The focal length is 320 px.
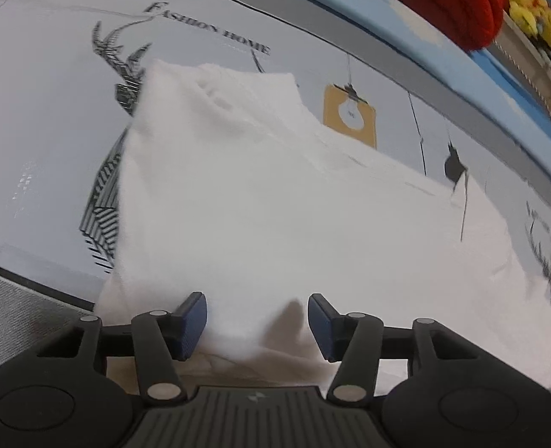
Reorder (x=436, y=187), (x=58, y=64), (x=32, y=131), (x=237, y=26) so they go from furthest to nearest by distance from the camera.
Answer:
(x=436, y=187) > (x=237, y=26) > (x=58, y=64) > (x=32, y=131)

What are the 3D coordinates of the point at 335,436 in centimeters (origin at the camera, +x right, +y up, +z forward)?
(1.2, -3.9, 4.8)

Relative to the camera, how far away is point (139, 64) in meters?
0.208

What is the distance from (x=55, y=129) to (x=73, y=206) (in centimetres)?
6.0

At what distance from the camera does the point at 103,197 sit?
0.168 metres

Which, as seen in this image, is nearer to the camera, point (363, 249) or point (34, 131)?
point (34, 131)

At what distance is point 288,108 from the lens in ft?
0.827

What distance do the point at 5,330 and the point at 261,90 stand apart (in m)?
0.252

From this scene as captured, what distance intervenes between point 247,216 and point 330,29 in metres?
0.288

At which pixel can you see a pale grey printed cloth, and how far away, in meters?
[24, 118], 0.157 meters

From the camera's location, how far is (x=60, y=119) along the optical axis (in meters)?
0.169

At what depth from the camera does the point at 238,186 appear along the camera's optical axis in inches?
8.16

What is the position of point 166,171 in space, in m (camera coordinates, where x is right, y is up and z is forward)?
(-0.067, 0.032, 0.185)

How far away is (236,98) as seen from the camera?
0.218 m

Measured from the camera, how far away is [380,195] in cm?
26.1

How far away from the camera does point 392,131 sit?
12.03 inches

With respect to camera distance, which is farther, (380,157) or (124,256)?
(380,157)

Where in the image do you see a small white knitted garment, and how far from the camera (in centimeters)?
(249, 195), 20.9 centimeters

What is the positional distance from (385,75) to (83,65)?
0.334 meters
